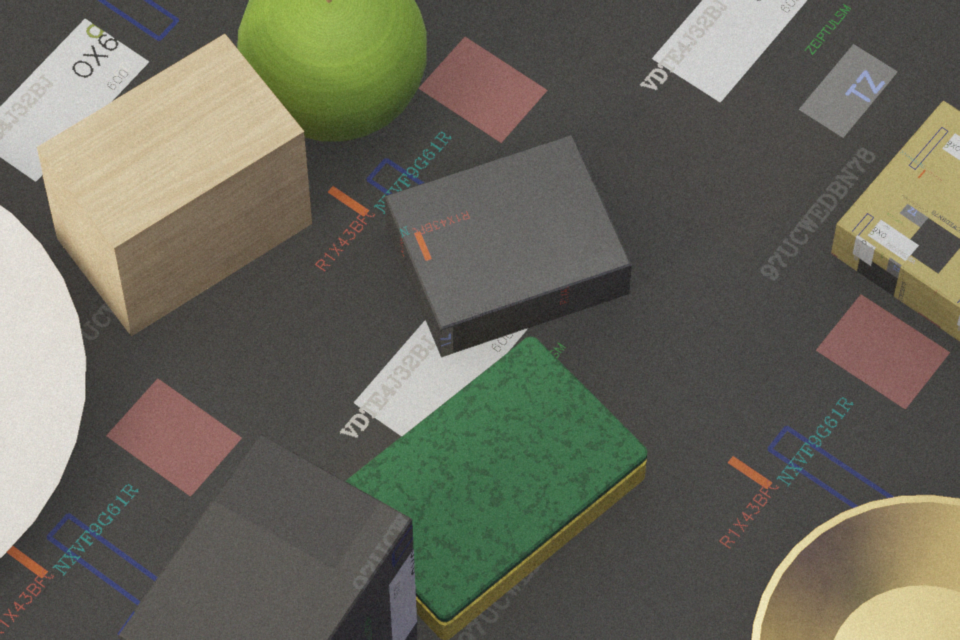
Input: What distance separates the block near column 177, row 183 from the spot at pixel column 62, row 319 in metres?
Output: around 0.09 m
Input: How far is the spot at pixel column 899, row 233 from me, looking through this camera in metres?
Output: around 1.47 m
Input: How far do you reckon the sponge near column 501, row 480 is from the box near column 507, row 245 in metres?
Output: around 0.11 m
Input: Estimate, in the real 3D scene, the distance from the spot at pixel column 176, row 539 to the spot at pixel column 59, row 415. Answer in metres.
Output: around 0.07 m
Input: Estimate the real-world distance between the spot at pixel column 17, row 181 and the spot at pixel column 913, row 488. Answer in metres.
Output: around 0.41 m
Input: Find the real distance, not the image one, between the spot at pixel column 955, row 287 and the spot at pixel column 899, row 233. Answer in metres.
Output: around 0.03 m
